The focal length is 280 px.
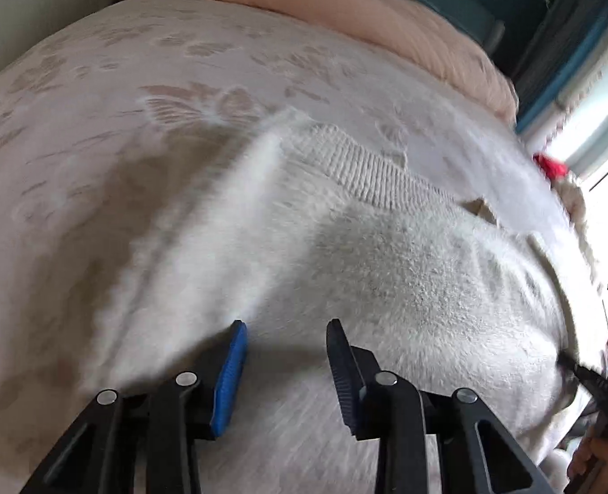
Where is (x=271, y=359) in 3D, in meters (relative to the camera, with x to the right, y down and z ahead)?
(-0.015, 0.053, 0.123)

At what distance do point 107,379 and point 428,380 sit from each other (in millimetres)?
169

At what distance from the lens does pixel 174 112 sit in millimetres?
200

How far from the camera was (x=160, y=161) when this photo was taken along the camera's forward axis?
0.169 metres

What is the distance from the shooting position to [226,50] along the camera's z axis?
302 mm

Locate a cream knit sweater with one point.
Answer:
[376,259]

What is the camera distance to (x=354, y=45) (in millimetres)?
574

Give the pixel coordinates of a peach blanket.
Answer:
(376, 23)

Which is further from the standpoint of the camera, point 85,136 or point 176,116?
point 176,116

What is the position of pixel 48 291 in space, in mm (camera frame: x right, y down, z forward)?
(-135, 22, 99)

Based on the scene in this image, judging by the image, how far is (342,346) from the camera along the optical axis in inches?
3.77

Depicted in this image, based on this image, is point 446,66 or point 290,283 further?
point 446,66

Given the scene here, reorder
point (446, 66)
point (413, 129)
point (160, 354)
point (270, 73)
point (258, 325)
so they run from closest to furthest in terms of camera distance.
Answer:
point (160, 354) → point (258, 325) → point (270, 73) → point (413, 129) → point (446, 66)

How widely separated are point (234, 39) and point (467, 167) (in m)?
0.430

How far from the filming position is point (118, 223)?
135 millimetres

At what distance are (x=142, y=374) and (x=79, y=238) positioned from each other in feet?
0.299

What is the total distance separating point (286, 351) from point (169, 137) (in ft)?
0.575

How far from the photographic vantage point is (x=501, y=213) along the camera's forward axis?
1.188 feet

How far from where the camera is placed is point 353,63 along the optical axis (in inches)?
17.91
